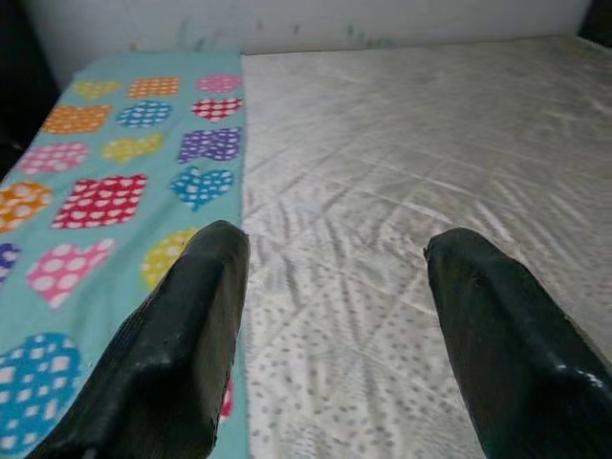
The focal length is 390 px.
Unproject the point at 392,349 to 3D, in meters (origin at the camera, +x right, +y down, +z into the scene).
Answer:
(0.107, 0.157, 0.491)

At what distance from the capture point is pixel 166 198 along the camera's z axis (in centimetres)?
71.0

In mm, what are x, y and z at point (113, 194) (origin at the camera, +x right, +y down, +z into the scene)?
(-360, -57, 717)

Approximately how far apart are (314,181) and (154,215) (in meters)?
0.300

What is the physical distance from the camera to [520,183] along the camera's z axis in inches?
29.93

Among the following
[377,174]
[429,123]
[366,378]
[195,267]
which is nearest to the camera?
[195,267]

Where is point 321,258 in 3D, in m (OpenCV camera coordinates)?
(0.022, 0.052, 0.608)

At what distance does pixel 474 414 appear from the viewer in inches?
3.03

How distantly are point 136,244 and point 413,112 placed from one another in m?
0.727

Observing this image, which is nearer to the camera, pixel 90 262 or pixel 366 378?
pixel 366 378

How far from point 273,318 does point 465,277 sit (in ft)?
1.527

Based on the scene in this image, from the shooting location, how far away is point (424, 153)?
83.9 cm

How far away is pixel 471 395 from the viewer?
0.257ft

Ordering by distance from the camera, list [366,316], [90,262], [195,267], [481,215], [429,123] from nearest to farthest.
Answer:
[195,267]
[366,316]
[90,262]
[481,215]
[429,123]

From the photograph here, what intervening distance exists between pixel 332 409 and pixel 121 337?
423 millimetres

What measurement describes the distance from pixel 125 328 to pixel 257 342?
0.455 metres

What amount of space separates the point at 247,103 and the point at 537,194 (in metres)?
0.708

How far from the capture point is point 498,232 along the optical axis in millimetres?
652

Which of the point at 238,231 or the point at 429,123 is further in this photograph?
the point at 429,123

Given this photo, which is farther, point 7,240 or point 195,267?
point 7,240

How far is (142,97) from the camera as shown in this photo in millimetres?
1027

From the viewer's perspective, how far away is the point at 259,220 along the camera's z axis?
2.214 feet

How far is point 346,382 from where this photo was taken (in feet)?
1.513
